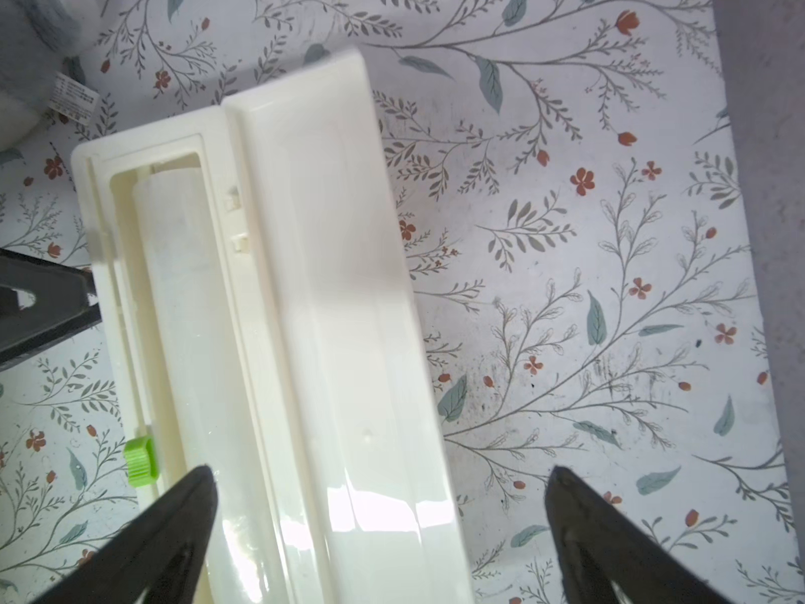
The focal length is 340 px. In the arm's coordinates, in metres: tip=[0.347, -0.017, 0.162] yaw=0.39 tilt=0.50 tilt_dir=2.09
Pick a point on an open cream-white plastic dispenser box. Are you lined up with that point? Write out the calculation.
Open cream-white plastic dispenser box: pixel (330, 313)
Spot straight below the gripper: (394, 410)
Offset right in the image ≈ -0.033 m
Offset up in the image ≈ 0.046 m
Image right, in the arm's axes = (cos(yaw), sin(yaw)) = (cos(0.39), sin(0.39)) = (0.925, 0.380)
Image up, in the arm's axes = (-sin(yaw), cos(yaw)) = (-0.380, 0.925)
Move = offset right · image right + offset up · image up = -0.033 · (0.925, 0.380) + 0.046 · (-0.380, 0.925) = (-0.048, 0.030) m
New position = tip + move = (0.347, -0.017) + (-0.048, 0.030) = (0.299, 0.013) m
Length of the move = √((-0.048)² + 0.030²) = 0.057 m
Lined up (within 0.02 m)? 0.057 ≥ 0.02, so no
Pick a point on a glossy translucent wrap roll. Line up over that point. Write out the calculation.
Glossy translucent wrap roll: pixel (179, 313)
Spot straight below the gripper: (394, 410)
Offset right in the image ≈ -0.120 m
Offset up in the image ≈ 0.045 m
Image right, in the arm's axes = (cos(yaw), sin(yaw)) = (cos(0.39), sin(0.39)) = (0.925, 0.380)
Image up, in the arm's axes = (-sin(yaw), cos(yaw)) = (-0.380, 0.925)
Move = offset right · image right + offset up · image up = -0.120 · (0.925, 0.380) + 0.045 · (-0.380, 0.925) = (-0.128, -0.004) m
New position = tip + move = (0.347, -0.017) + (-0.128, -0.004) = (0.219, -0.021) m
Length of the move = √((-0.128)² + (-0.004)²) = 0.128 m
Lined up already (within 0.02 m)? 0.128 ≥ 0.02, so no
